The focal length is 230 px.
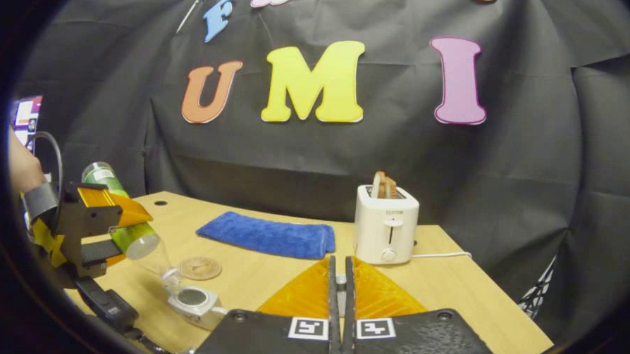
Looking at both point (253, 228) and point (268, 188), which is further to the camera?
point (268, 188)

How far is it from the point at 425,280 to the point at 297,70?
0.78 m

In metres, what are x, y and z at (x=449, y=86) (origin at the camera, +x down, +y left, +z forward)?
(-0.279, -0.367, 0.499)

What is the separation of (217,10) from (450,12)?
1229mm

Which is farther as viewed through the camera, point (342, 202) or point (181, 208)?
point (181, 208)

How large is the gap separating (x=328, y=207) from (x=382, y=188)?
0.25 meters

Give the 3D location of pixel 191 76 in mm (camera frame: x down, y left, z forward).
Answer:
(-538, 634, 898)

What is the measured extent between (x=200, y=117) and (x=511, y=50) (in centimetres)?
122.1

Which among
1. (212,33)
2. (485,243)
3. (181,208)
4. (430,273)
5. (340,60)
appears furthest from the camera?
(212,33)

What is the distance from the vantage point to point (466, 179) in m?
0.53

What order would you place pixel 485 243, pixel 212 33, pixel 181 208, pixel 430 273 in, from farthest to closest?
pixel 212 33, pixel 181 208, pixel 485 243, pixel 430 273

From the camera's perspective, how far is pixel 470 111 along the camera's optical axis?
1.583 ft

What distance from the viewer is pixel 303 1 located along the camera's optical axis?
27.38 inches

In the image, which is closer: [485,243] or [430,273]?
[430,273]

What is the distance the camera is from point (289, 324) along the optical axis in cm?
6.8

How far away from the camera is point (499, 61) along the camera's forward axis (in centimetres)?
42.2

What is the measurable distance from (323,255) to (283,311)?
0.43m

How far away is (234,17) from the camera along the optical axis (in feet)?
2.70

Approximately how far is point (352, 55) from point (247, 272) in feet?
2.42

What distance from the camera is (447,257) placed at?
0.42m

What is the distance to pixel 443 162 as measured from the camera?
55.3 cm

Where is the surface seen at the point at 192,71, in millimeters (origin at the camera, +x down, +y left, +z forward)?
(-569, 633, 897)

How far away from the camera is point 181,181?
37.28 inches
